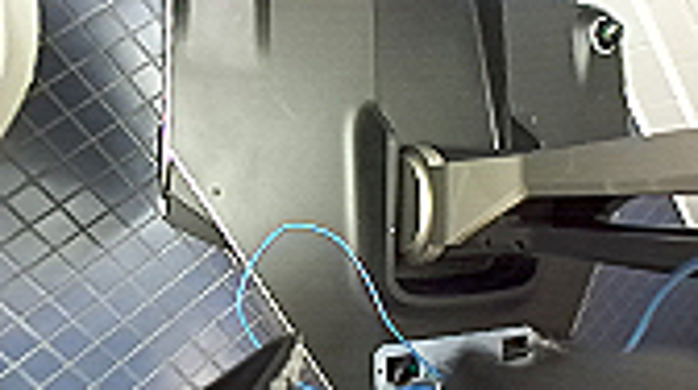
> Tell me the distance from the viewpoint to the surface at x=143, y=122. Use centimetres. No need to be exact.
62 centimetres.
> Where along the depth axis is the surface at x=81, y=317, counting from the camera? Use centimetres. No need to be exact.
61 centimetres.
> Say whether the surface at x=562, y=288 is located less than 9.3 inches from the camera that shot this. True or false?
False.
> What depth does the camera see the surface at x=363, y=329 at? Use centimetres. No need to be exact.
41 centimetres.
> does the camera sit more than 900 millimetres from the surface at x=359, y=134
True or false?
False.
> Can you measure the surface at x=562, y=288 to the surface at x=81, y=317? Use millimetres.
739 millimetres.
